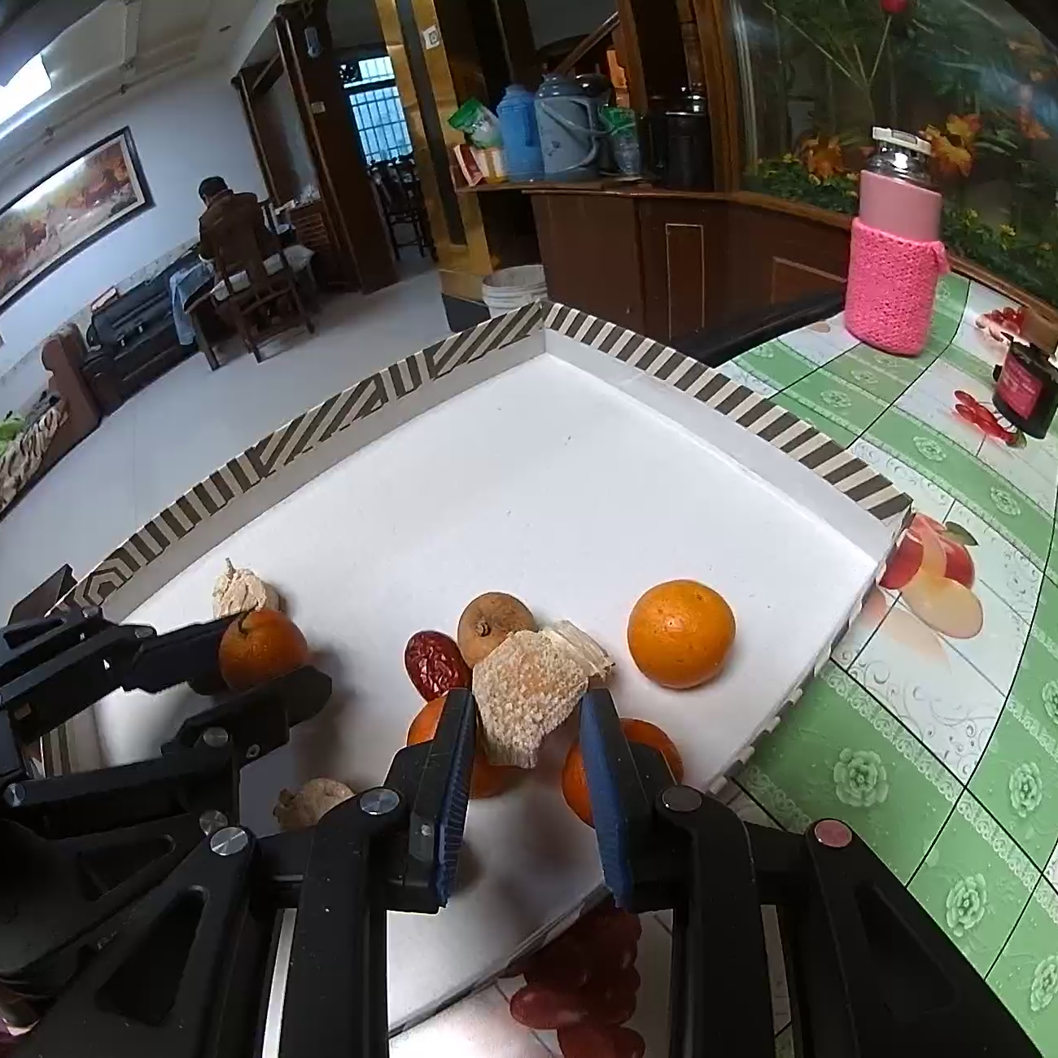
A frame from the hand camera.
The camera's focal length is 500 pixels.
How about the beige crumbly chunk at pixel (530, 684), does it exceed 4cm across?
No.
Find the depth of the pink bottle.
About 24.6cm from the camera.
